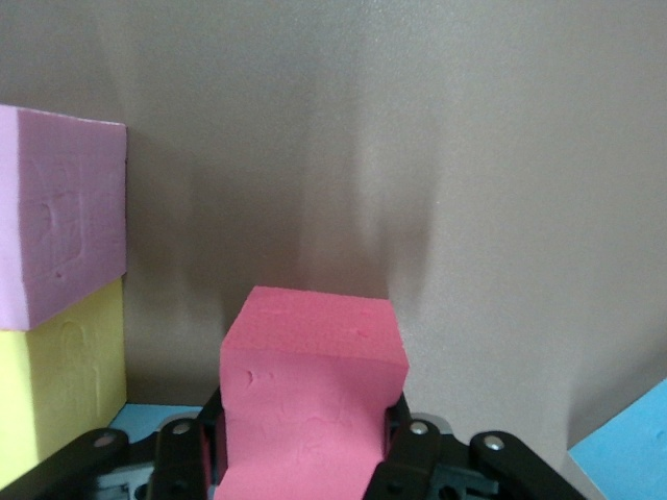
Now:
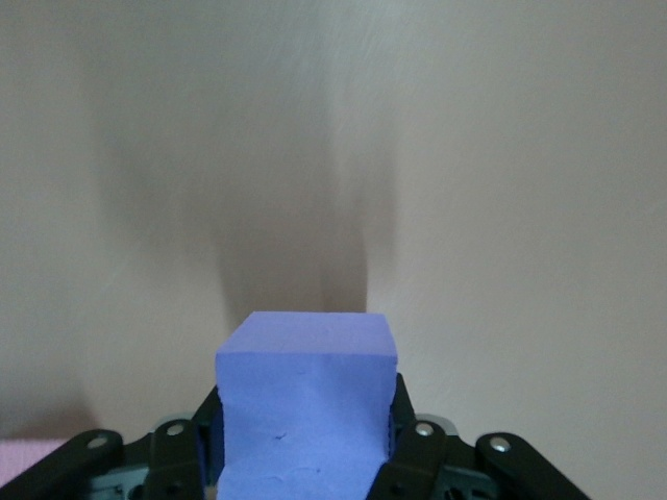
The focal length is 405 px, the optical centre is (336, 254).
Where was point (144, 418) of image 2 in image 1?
[177, 94]
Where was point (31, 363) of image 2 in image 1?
out of view
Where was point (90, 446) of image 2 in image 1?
on the gripper
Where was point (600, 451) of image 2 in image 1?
out of view
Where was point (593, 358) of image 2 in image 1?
out of view
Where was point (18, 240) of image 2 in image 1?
out of view
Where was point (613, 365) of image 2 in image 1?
out of view
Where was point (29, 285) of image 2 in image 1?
out of view
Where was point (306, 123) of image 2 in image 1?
out of view
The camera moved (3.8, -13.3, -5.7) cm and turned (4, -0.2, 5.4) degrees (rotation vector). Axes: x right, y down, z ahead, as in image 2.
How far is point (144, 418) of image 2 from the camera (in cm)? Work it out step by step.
Same point in image 1: (177, 94)
Lens distortion: small
Without the rotation = (177, 94) rotated by (-4, 0.2, -5.4) degrees = (170, 141)
Disparity in y = 141 - 418 = -277 px
Pixels from centre = 141 - 254 = -113 px
Depth = (focal length * move down - pixels from centre * move ahead) / disparity = (405 * (-13.3) - (-113) * (-5.7)) / (-277) = (-5386.5 - 644.1) / (-277) = -6030.6 / (-277) = 21.8 cm
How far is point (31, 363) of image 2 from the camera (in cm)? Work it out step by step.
Same point in image 1: out of view, so can't triangulate
Depth by eye ≈ 20.8 cm
